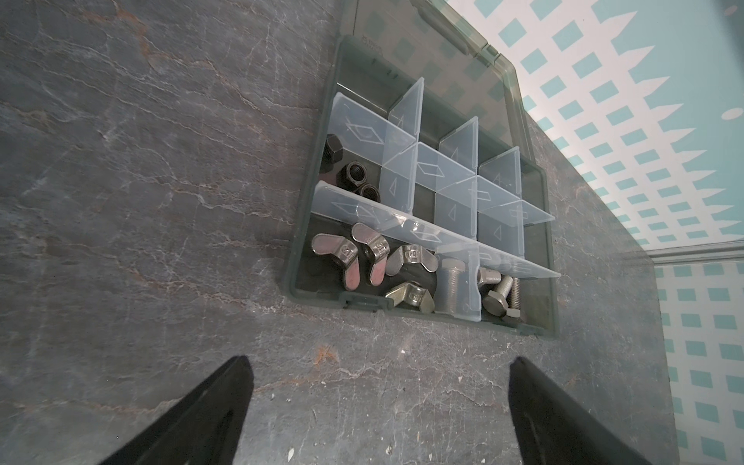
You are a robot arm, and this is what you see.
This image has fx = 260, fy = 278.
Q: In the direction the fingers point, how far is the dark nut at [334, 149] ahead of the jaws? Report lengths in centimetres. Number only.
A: 15.8
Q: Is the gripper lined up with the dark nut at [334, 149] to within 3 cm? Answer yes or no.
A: No.
